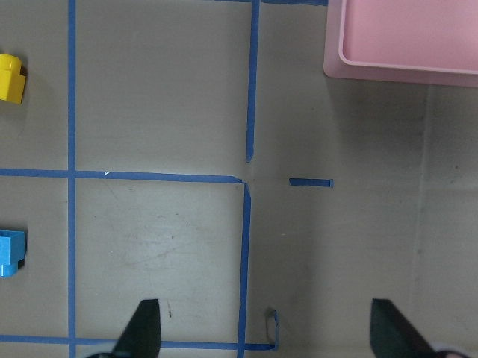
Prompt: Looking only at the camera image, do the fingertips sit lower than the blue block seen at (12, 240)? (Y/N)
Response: Y.

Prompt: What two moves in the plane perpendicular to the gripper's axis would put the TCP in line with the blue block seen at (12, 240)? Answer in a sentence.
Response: The alignment correction needed for the blue block seen at (12, 240) in gripper coordinates is 314 millimetres to the left and 54 millimetres down.

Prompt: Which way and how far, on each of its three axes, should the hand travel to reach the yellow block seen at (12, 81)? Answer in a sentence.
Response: The move that takes the tool tip to the yellow block seen at (12, 81), in its own frame, is 302 millimetres to the left, 150 millimetres up and 290 millimetres forward.

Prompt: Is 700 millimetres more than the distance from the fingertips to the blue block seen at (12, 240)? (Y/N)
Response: Y

